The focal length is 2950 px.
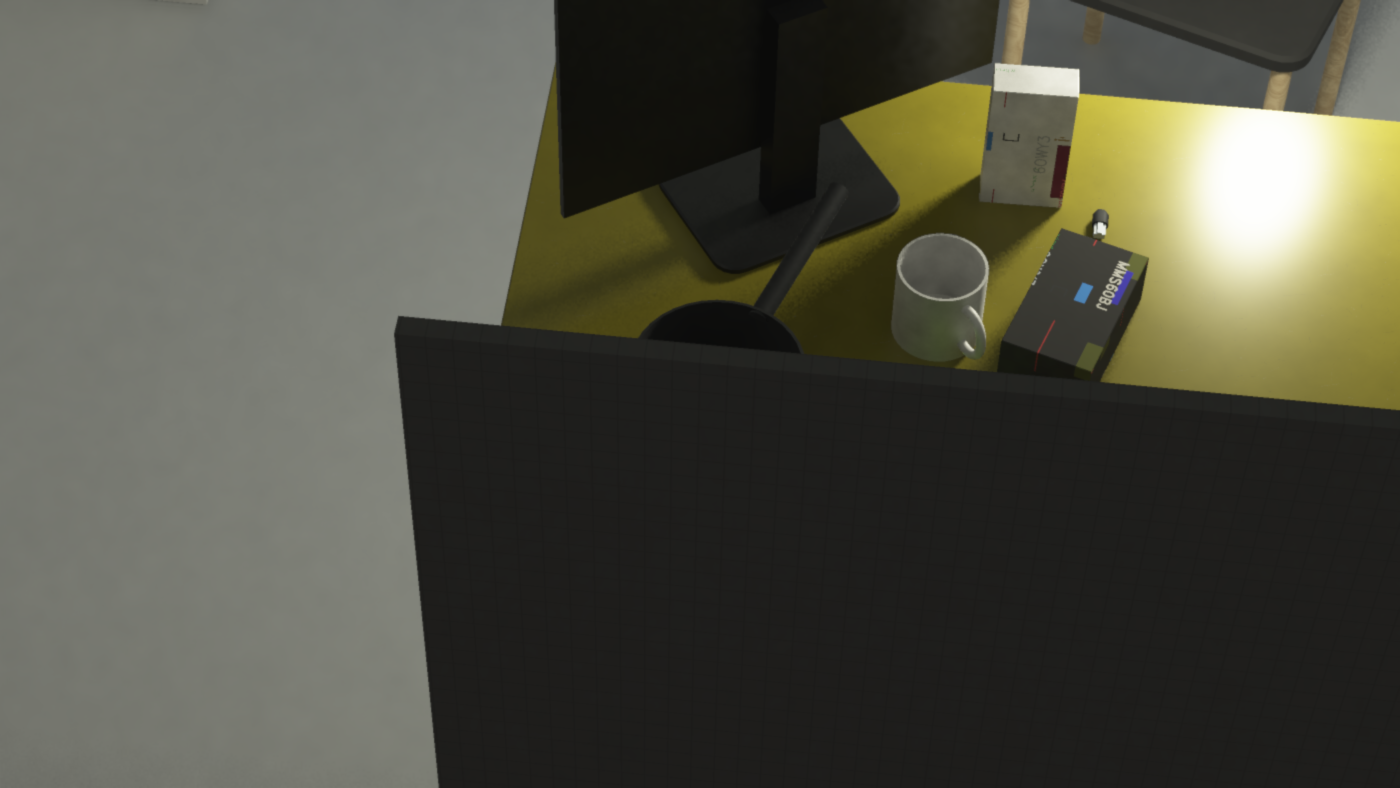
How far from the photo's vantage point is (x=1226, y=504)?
8.085ft

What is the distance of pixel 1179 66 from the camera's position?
4.58 meters

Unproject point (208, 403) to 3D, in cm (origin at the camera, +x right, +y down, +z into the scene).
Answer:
(-68.6, 1.3, 411.8)

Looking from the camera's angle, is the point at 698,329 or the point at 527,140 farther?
the point at 527,140

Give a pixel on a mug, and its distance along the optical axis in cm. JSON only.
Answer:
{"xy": [940, 298], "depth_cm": 302.9}

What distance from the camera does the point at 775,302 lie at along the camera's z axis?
2.90m

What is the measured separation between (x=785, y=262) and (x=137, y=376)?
59.47 inches

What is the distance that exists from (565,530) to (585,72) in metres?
0.50

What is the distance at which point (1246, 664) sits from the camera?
2634mm

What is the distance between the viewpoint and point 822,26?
2.92 meters

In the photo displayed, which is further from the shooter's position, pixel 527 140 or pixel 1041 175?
pixel 527 140

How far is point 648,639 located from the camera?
270.8 cm

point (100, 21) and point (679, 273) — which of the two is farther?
point (100, 21)

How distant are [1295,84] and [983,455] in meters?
2.28

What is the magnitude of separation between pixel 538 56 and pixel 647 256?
156.9 cm

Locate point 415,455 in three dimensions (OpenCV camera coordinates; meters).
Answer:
(-0.245, 0.053, 2.537)

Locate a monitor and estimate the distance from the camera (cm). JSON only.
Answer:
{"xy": [746, 106], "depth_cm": 299.4}

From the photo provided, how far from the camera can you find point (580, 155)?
2925mm

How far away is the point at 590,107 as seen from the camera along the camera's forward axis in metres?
2.88
